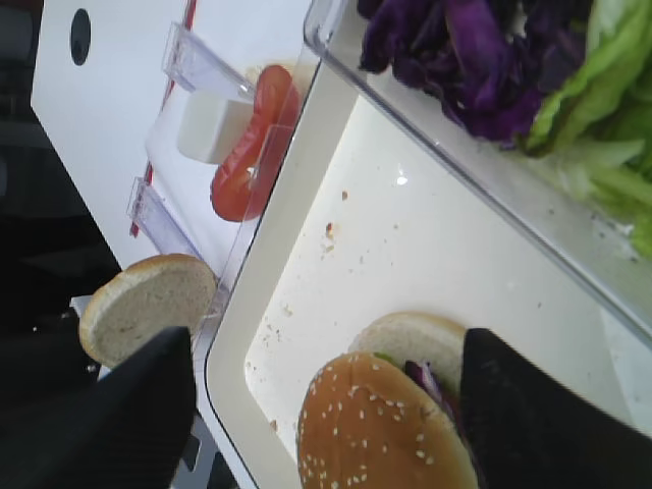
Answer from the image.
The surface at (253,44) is 0.0 cm above the tabletop.
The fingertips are 11.0 cm off the tabletop.
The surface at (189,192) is 0.0 cm above the tabletop.
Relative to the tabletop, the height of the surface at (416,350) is 1.6 cm.
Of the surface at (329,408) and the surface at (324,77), the surface at (329,408) is higher.
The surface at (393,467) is 6.5 cm above the tabletop.
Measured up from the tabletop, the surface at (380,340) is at 1.7 cm.
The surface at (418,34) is 2.4 cm above the tabletop.
